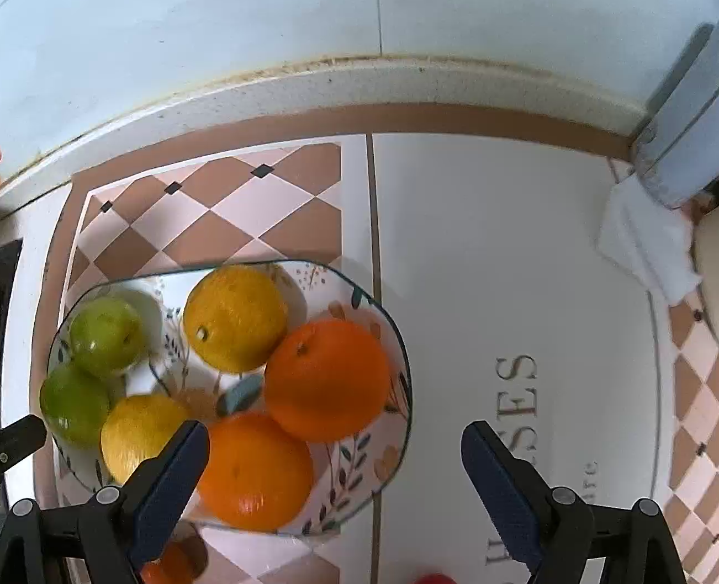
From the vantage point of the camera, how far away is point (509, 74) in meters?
0.218

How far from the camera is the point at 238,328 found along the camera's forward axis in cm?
15.2

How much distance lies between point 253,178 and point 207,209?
43 millimetres

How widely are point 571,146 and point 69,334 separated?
42.1cm

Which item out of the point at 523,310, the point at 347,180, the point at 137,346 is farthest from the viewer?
the point at 347,180

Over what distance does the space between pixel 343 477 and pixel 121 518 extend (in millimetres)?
136

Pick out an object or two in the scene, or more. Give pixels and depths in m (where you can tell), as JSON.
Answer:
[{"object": "white tissue", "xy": [646, 237]}, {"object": "flower-patterned plate", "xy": [364, 452], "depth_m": 0.171}, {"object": "mat", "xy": [475, 265], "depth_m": 0.216}, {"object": "oranges", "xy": [254, 472], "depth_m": 0.133}]

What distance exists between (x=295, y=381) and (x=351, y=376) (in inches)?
0.99

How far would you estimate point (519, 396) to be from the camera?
7.47 inches

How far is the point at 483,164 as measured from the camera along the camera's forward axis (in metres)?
0.239

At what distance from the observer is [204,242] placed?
233mm

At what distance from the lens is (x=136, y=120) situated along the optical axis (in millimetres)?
233

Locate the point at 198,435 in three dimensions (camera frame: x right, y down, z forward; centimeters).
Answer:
(-5.1, 4.5, 9.3)

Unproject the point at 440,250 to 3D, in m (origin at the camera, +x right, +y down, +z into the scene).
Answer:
(0.054, -0.028, 0.220)

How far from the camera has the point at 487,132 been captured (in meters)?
0.248

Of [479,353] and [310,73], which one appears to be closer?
[479,353]

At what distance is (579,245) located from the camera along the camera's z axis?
8.53 inches

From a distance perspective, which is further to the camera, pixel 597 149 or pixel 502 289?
pixel 597 149
